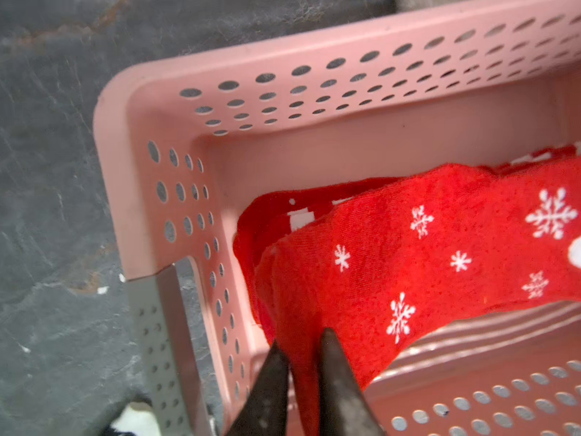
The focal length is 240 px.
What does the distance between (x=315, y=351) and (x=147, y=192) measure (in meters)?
0.079

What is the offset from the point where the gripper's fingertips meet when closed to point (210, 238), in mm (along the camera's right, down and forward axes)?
(-50, -36, 43)

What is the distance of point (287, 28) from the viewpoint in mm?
163

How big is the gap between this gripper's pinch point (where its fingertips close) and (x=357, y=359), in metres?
0.023

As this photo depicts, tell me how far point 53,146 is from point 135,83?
0.419 feet

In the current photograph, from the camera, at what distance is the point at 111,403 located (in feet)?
0.581

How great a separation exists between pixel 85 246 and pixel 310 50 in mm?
180

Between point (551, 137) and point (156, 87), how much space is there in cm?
26.1

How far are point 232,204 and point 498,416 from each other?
204 mm

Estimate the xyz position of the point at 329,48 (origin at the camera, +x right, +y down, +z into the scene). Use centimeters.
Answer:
(1.5, -6.0, 8.9)

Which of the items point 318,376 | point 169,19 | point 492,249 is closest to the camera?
point 318,376

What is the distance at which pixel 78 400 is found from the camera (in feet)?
0.578

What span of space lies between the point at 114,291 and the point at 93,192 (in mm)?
63

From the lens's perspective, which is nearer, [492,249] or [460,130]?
[492,249]

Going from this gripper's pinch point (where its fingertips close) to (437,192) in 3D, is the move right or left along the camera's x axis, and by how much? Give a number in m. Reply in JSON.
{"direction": "right", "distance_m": 0.070}

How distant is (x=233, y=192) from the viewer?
0.542ft

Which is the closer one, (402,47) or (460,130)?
(402,47)

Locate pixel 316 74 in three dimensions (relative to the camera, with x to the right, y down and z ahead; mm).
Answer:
(12, -59, 105)

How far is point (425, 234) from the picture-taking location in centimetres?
12.1

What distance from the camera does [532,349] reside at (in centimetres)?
17.1

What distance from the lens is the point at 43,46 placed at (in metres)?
0.160

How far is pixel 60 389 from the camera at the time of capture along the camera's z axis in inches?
6.90

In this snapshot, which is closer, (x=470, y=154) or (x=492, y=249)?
(x=492, y=249)

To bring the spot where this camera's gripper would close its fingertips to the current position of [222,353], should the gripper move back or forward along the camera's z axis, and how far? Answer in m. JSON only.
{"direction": "forward", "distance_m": 0.032}

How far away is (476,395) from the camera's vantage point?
0.157m

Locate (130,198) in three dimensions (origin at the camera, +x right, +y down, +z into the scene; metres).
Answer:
(-0.054, -0.006, 0.086)

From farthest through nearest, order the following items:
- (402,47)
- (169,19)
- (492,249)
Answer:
(169,19)
(492,249)
(402,47)
